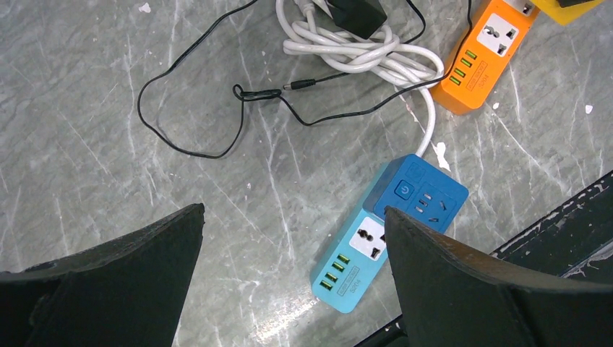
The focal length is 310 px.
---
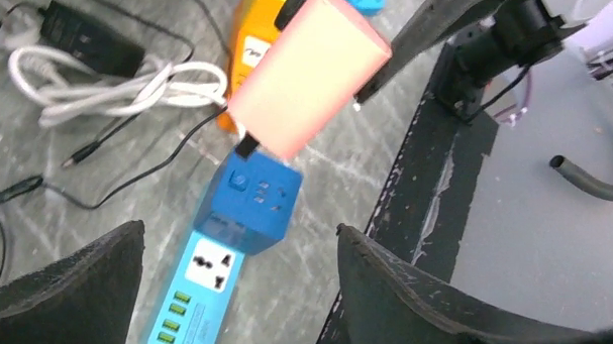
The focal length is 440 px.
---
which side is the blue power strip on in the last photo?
left
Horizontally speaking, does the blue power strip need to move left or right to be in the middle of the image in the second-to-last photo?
left
